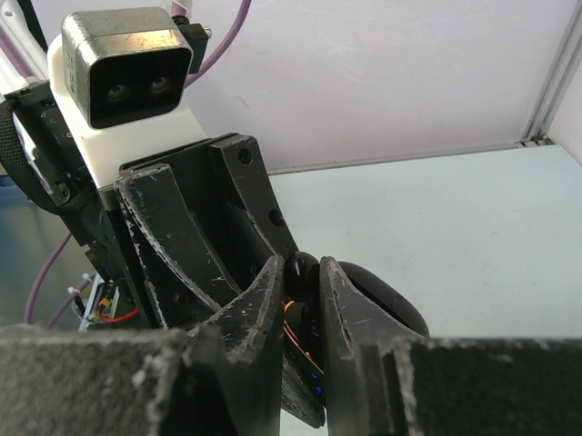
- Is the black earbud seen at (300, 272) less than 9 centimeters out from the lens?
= no
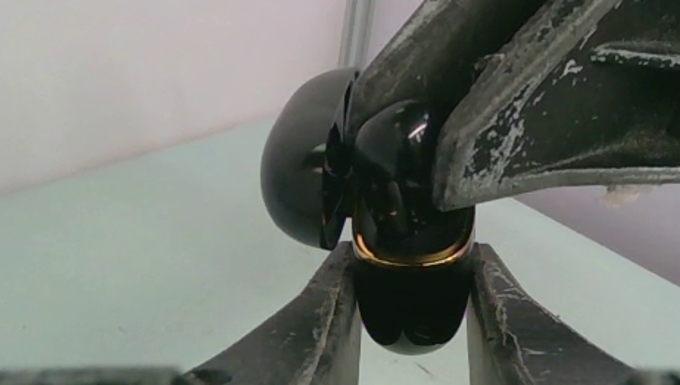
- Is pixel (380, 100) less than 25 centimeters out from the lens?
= yes
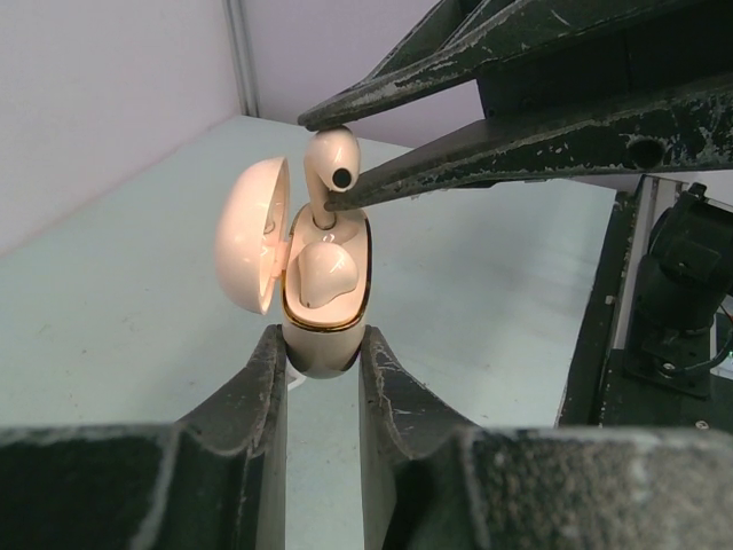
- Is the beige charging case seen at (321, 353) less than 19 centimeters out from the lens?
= yes
